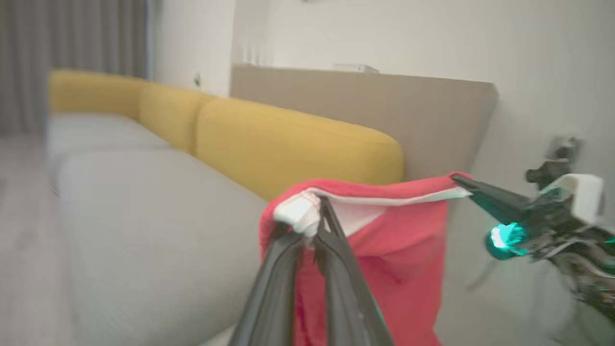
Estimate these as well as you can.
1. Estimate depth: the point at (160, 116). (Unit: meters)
1.549 m.
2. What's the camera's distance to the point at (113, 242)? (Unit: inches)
22.6 in.
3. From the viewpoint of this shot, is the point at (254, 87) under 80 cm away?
No.
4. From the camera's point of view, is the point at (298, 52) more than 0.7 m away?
Yes.
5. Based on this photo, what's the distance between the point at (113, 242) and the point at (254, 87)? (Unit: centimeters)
107.3 cm.
